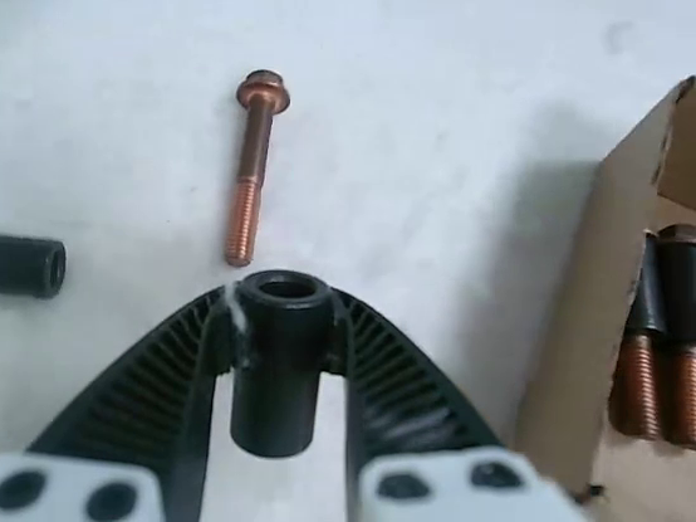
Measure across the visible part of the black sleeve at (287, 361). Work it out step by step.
Actual size ≈ 4.2 cm
Opposite edges: (284, 271), (291, 456)
Size in the image = √((291 - 284)² + (456 - 271)²) = 185 px
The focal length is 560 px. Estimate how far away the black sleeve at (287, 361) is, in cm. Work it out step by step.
Distance from the camera = focal length · actual size / size in the image = 560 · 4.2 / 185 = 12.7 cm
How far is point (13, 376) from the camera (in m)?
0.168
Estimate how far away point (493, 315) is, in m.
0.202
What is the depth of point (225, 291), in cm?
12.9
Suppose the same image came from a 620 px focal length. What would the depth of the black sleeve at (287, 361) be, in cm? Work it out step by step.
Distance from the camera = focal length · actual size / size in the image = 620 · 4.2 / 185 = 14.1 cm
